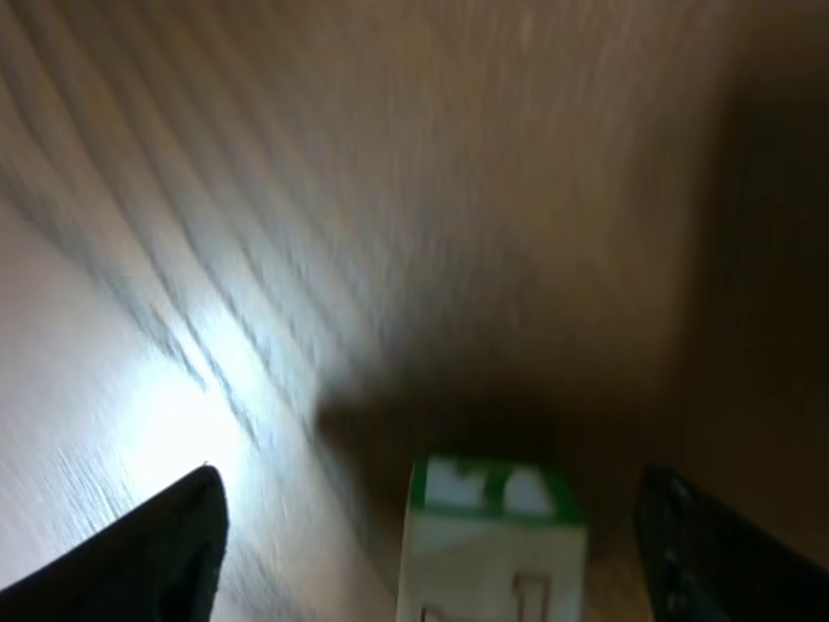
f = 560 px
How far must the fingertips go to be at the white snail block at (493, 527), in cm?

1.3 cm

